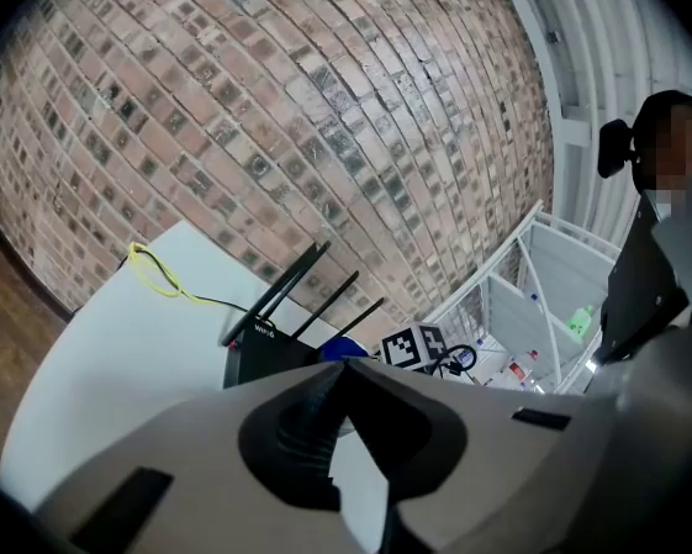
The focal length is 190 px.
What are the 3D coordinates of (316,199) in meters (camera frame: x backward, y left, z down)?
(-0.445, 0.075, -0.197)

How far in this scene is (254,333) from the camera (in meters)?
0.282

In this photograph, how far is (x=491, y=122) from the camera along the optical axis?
459mm

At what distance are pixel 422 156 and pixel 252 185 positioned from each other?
477 millimetres

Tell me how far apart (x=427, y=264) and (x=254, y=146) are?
0.690 meters

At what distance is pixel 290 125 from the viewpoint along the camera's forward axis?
0.333 m

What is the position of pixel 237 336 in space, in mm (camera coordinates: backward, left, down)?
(-246, 158, 88)

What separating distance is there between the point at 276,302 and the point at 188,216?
31.9 cm

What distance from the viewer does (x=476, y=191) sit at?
60.2 centimetres

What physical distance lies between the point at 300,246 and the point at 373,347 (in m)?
0.639

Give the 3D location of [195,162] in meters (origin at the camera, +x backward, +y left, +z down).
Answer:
(-0.304, 0.337, -0.251)

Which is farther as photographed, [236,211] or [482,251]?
[482,251]

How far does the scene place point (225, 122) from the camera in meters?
0.284

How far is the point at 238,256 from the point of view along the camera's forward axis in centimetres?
45.4

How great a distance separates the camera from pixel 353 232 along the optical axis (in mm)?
529

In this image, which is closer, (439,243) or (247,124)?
(247,124)

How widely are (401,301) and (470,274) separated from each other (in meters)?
0.439

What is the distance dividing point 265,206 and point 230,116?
0.733 feet

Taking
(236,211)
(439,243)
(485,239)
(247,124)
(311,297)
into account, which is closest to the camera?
(247,124)

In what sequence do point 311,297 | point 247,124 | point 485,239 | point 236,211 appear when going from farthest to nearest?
point 485,239
point 311,297
point 236,211
point 247,124

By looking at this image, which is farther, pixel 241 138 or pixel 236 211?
pixel 236 211

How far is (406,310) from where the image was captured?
81.7 cm

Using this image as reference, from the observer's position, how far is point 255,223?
42.8 cm
